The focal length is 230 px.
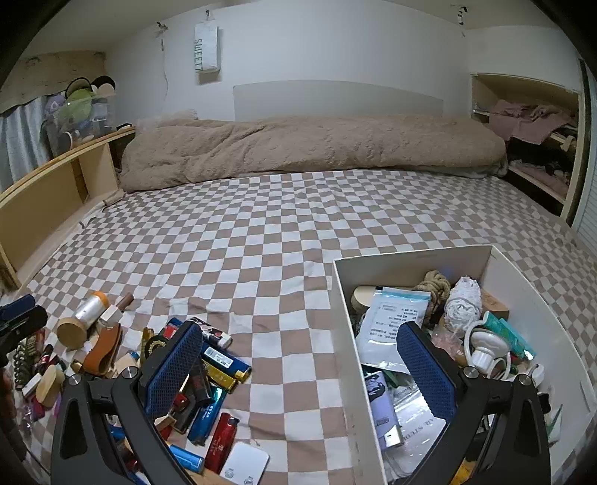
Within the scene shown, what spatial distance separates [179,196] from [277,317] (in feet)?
2.224

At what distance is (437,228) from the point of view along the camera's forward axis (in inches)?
19.65

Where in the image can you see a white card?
[244, 465]

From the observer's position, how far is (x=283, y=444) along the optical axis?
0.179m

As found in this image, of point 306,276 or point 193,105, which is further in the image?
point 193,105

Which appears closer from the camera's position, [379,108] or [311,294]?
[311,294]

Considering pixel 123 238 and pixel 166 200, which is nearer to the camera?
pixel 123 238

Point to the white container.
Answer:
(343, 336)

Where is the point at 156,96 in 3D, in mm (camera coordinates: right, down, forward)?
(-782, -866, 833)

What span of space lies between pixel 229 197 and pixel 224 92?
66.9 cm

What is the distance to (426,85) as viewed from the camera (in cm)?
85.9

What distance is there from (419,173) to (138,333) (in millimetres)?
1041

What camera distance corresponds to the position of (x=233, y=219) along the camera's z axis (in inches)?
22.55

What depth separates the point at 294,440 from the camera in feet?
0.601

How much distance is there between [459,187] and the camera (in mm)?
718

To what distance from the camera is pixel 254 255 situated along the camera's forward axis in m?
0.451

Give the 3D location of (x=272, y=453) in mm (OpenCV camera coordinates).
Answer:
(-29, 202, 171)

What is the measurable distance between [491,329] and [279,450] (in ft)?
0.861

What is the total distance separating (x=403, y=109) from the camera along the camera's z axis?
3.129ft
